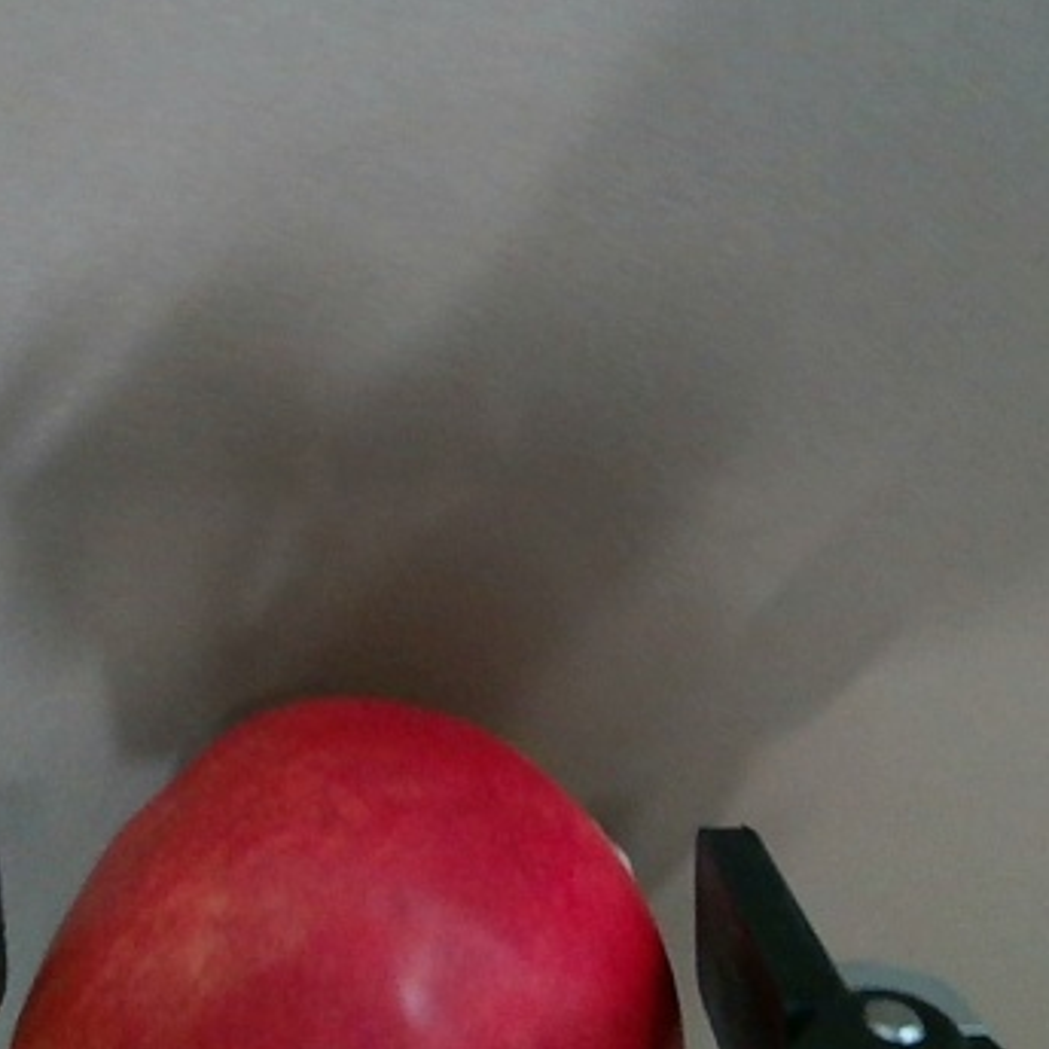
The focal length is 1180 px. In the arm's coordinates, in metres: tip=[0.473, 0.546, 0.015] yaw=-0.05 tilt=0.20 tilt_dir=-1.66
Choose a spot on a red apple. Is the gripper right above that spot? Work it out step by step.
Red apple: at (343, 949)
Where the gripper would land: (354, 804)
Error right in the picture ≈ 0.003 m
Error up in the picture ≈ 0.024 m (as if seen from straight overhead; perspective puts the point's pixel below the landing spot)
Picture right, in the arm's axes = (cos(yaw), sin(yaw)) = (cos(-0.05), sin(-0.05)) = (0.999, -0.050)
Picture up, in the arm's axes = (-sin(yaw), cos(yaw)) = (0.050, 0.999)
Move = error right × picture right + error up × picture up = 0.003 × (0.999, -0.050) + 0.024 × (0.050, 0.999) = (0.004, 0.024) m
New position = tip + move = (0.473, 0.546) + (0.004, 0.024) = (0.477, 0.570) m
Length of the move = √(0.004² + 0.024²) = 0.024 m
Lined up (within 0.02 m)? 0.024 ≥ 0.02, so no
